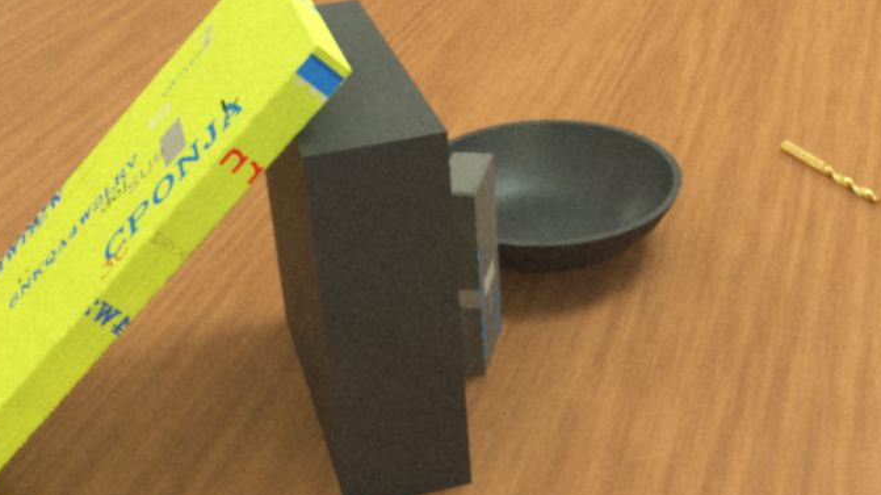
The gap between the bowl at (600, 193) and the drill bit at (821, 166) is 0.07m.
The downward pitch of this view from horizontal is 30 deg.
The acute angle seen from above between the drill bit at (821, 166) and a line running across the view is 65 deg.
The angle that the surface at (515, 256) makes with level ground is 59 deg.
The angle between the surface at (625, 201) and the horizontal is 39 deg.
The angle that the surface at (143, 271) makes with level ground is 90 deg.
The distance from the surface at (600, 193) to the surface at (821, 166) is 0.09m.
